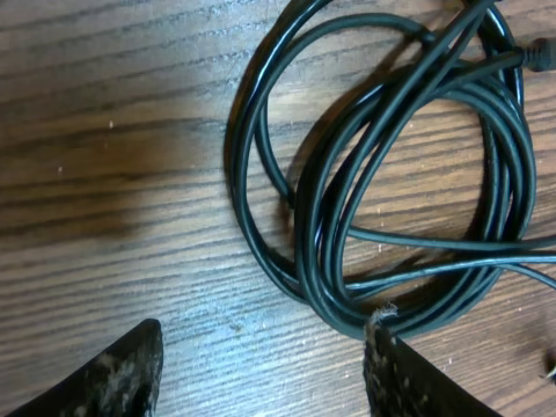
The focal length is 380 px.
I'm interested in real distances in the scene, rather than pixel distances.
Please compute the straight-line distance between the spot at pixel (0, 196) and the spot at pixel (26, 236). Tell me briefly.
About 0.014 metres, straight-line.
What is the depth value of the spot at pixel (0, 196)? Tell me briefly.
That's 0.104 metres.
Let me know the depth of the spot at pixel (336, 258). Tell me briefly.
Depth: 0.131 metres.
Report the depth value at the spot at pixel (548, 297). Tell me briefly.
Around 0.187 metres.
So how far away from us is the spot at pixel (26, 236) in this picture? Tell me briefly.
Roughly 0.109 metres from the viewpoint.
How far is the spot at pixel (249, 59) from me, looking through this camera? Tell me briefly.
I'd estimate 0.115 metres.
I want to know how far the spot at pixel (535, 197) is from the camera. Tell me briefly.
I'd say 0.152 metres.
